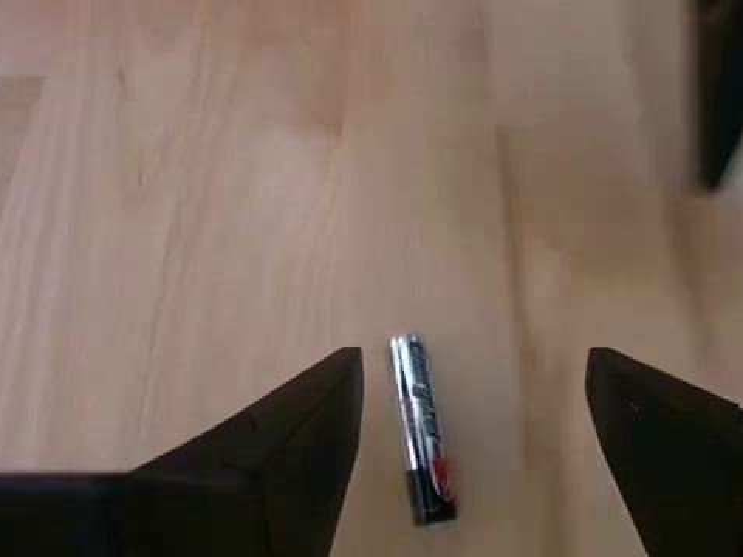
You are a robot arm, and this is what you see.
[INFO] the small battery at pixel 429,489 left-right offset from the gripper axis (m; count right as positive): -0.012
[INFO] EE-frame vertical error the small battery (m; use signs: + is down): 0.034
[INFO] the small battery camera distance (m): 0.123
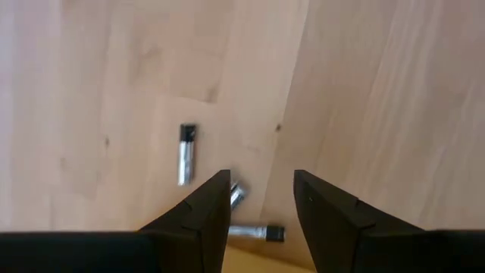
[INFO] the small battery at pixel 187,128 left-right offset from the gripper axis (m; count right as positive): -0.052
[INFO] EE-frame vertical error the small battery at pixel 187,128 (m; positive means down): -0.002
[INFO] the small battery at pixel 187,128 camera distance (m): 0.177
